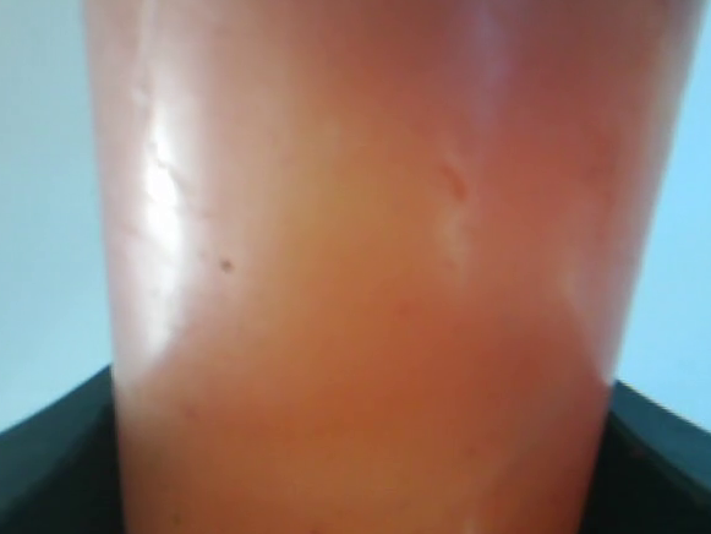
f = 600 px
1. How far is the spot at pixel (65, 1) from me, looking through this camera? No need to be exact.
34 cm.
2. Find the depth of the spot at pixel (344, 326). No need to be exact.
6 cm.
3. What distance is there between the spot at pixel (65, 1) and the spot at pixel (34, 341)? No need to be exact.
19 cm.
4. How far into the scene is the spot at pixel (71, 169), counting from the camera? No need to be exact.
33 cm.
